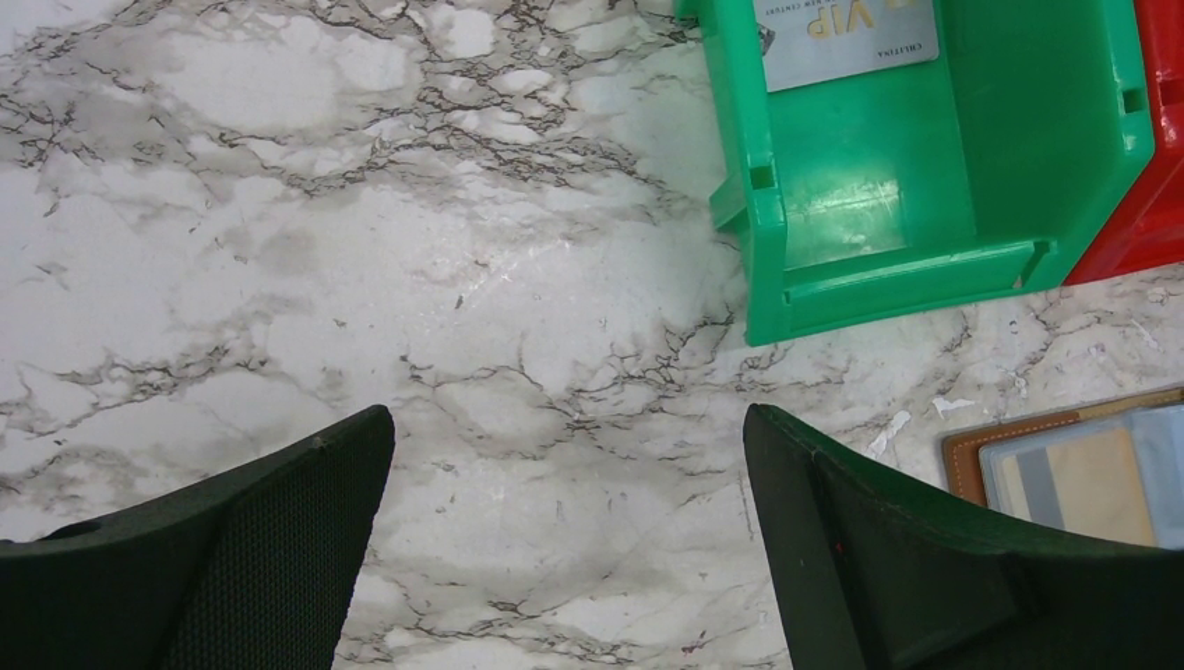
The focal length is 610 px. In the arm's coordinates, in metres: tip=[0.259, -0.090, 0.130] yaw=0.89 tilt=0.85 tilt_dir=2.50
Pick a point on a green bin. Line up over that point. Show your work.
Green bin: pixel (930, 177)
Going straight down, the gripper lands at: (591, 376)
Gap right in the image ≈ 0.144 m
Gap up in the image ≈ 0.084 m
Image right, in the arm's axes = (cos(yaw), sin(yaw)) = (cos(0.89), sin(0.89)) = (0.629, 0.777)
Image up, in the arm's axes = (-sin(yaw), cos(yaw)) = (-0.777, 0.629)
Move = gap right × image right + gap up × image up = 0.144 × (0.629, 0.777) + 0.084 × (-0.777, 0.629) = (0.025, 0.165) m
Target = tip + move = (0.259, -0.090) + (0.025, 0.165) = (0.284, 0.075) m
Length of the move = √(0.025² + 0.165²) = 0.167 m
Already lined up (within 0.02 m)? 0.167 ≥ 0.02, so no
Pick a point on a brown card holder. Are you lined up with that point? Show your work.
Brown card holder: pixel (959, 445)
Going straight down, the gripper lands at: (591, 376)
Gap right in the image ≈ 0.160 m
Gap up in the image ≈ -0.030 m
Image right, in the arm's axes = (cos(yaw), sin(yaw)) = (cos(0.89), sin(0.89)) = (0.629, 0.777)
Image up, in the arm's axes = (-sin(yaw), cos(yaw)) = (-0.777, 0.629)
Move = gap right × image right + gap up × image up = 0.160 × (0.629, 0.777) + (-0.030) × (-0.777, 0.629) = (0.124, 0.105) m
Target = tip + move = (0.259, -0.090) + (0.124, 0.105) = (0.383, 0.015) m
Length of the move = √(0.124² + 0.105²) = 0.162 m
Lined up (within 0.02 m)? 0.162 ≥ 0.02, so no
